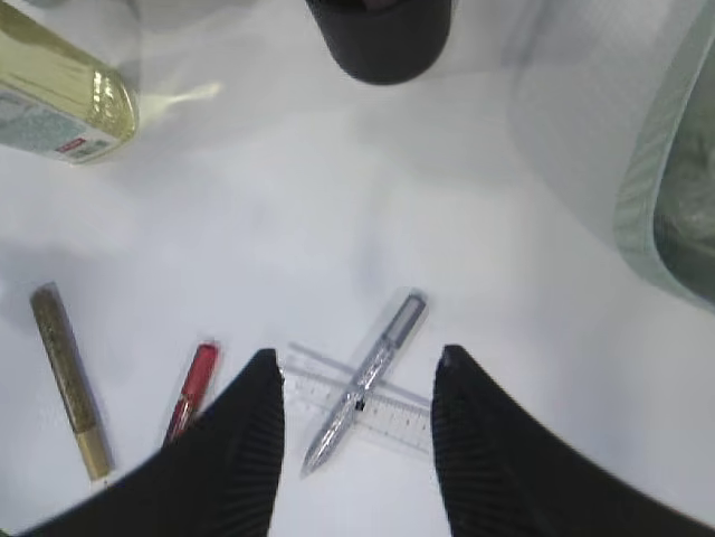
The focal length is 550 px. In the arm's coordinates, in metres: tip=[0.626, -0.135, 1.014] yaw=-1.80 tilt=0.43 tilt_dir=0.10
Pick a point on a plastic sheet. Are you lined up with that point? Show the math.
Plastic sheet: pixel (686, 229)
Where the gripper would land: (400, 282)
Gap right in the picture ≈ 0.161 m
Gap up in the picture ≈ 0.030 m
Picture right, in the arm's axes = (cos(yaw), sin(yaw)) = (cos(-1.80), sin(-1.80)) = (-0.227, -0.974)
Picture up, in the arm's axes = (-sin(yaw), cos(yaw)) = (0.974, -0.227)
Move = gap right · picture right + gap up · picture up = 0.161 · (-0.227, -0.974) + 0.030 · (0.974, -0.227) = (-0.007, -0.164) m
Goal = tip + move = (0.626, -0.135) + (-0.007, -0.164) = (0.619, -0.299) m
Length of the move = √((-0.007)² + (-0.164)²) = 0.164 m
Lined up (within 0.02 m)? 0.164 ≥ 0.02, so no
